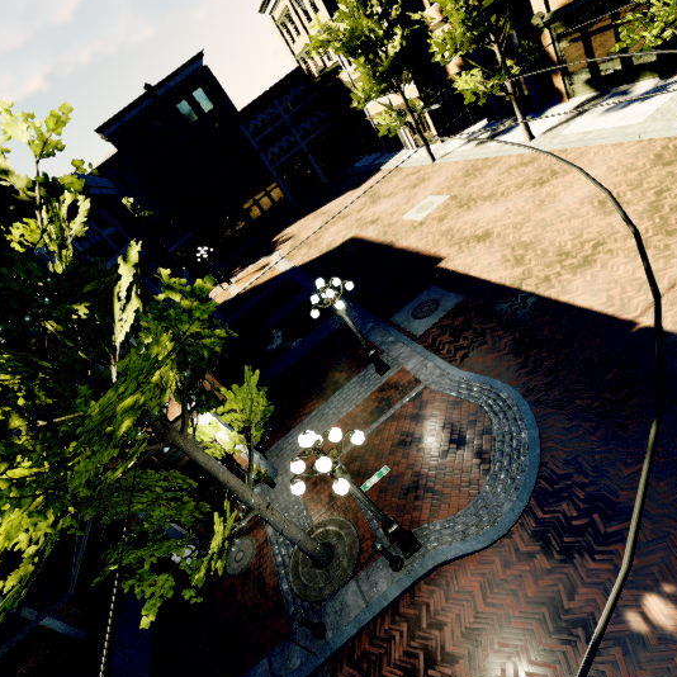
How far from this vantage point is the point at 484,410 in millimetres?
9544

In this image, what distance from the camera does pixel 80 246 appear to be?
481 inches

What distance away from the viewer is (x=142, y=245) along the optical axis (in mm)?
21376

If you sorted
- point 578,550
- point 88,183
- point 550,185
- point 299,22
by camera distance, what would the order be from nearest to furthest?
point 578,550 → point 550,185 → point 88,183 → point 299,22

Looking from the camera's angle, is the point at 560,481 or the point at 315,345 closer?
the point at 560,481

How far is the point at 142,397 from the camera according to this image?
540 cm

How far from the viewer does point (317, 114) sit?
40.9m

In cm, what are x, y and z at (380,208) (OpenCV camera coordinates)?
(269, -816, 2584)

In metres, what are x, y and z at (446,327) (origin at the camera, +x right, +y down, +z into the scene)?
(3.43, -0.32, 12.82)

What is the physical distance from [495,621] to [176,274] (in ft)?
76.3

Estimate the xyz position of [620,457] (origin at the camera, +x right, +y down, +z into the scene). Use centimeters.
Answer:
(505, 213, 717)

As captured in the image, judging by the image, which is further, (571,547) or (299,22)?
(299,22)

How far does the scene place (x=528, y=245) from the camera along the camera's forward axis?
13.7m

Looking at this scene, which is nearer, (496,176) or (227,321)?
(496,176)

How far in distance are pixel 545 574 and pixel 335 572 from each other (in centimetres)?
411

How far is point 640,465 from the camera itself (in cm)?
688

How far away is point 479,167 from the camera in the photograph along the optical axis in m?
21.4

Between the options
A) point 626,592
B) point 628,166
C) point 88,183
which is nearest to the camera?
point 626,592

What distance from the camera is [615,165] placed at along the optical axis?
46.8 feet

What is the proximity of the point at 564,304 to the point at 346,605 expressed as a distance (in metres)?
8.89

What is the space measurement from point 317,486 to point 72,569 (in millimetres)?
5606

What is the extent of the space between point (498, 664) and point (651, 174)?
14.2 meters

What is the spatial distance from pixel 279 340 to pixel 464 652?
14.6m
